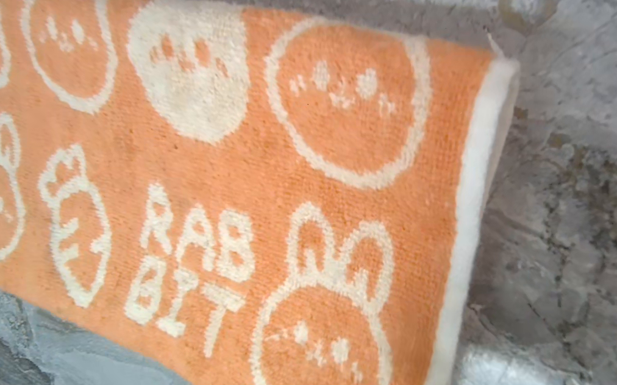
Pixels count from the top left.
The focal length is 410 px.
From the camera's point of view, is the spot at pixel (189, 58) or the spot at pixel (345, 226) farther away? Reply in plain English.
That would be the spot at pixel (189, 58).
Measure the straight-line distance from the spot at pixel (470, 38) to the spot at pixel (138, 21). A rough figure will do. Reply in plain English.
104 millimetres or so.
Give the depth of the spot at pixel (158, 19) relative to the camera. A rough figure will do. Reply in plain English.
Its depth is about 141 millimetres.
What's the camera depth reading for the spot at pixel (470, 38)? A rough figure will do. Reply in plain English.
Looks like 109 millimetres.
